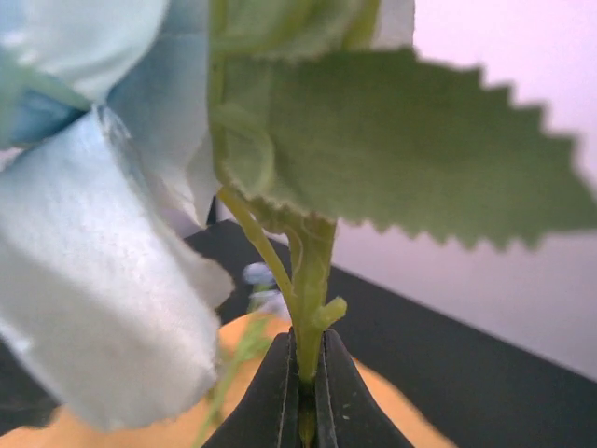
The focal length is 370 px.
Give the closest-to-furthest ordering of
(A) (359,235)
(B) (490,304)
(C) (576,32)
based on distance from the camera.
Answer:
(C) (576,32) → (B) (490,304) → (A) (359,235)

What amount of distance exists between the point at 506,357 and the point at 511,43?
1.530 ft

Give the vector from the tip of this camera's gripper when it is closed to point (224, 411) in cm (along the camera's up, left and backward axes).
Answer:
(-20.4, 9.3, -36.7)

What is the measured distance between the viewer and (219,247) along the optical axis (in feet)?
2.676

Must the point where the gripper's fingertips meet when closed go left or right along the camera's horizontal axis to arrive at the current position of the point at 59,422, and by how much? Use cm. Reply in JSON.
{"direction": "left", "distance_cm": 28.4}

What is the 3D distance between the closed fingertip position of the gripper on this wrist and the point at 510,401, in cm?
55.5

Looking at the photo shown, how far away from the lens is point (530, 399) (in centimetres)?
51.2

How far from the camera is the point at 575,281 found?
0.525 m

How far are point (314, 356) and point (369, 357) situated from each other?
525 mm

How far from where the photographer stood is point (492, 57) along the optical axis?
1.607ft

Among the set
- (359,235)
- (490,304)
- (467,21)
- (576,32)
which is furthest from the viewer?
(359,235)

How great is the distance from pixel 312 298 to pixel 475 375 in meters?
0.575

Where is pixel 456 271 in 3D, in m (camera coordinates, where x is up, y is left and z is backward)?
(-0.079, -0.279, -0.628)

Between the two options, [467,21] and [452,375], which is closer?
[467,21]

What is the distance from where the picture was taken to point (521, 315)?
0.587 m

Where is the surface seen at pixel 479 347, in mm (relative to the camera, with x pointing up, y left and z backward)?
(-202, -305, -596)

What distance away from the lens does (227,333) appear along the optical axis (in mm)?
583

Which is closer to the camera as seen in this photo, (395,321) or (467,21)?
(467,21)

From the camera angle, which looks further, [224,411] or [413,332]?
[413,332]

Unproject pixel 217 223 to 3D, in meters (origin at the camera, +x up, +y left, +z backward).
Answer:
(0.004, 0.193, -0.918)

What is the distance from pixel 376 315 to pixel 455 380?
0.537 feet

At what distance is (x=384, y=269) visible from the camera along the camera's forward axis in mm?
715

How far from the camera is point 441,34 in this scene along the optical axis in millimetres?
516

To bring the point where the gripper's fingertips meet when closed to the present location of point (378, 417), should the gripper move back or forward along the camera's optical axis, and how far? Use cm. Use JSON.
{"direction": "back", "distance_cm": 4.0}

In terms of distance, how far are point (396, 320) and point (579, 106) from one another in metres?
0.410

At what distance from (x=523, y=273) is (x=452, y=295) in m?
0.123

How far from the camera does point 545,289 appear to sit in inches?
21.75
